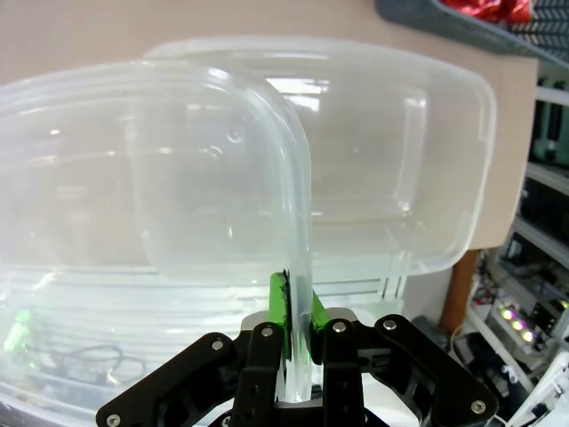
What's farther from the viewpoint: the surface at <433, 297> or the surface at <81, 26>?
The surface at <433, 297>
What's farther from the viewpoint: the surface at <476, 319> or the surface at <178, 365>?
The surface at <476, 319>
What's farther from the viewpoint: the surface at <201, 56> or the surface at <389, 143>?
The surface at <389, 143>
Give me the range from the camera to the surface at <454, 253>.
32.2cm
Compute the norm of the vector from the surface at <178, 365> to the surface at <454, 253>.
31.8cm
What's the as-the-crow-flies distance from the surface at <389, 143> to the surface at <433, 297>?
157.0cm
Find the real distance, not the image one, between the surface at <201, 56> and the surface at <476, 319>.
189.2cm
